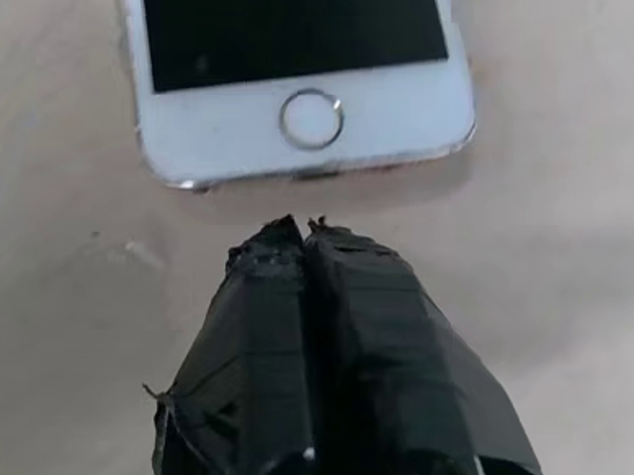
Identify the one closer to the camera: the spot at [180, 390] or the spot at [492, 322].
Closer: the spot at [180, 390]
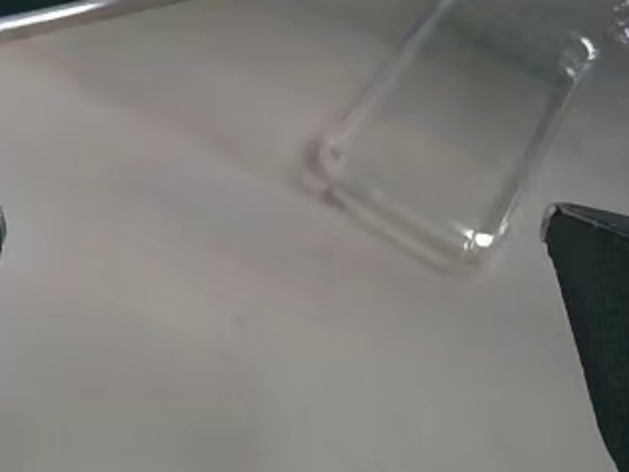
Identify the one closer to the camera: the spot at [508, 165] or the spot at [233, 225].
Closer: the spot at [233, 225]
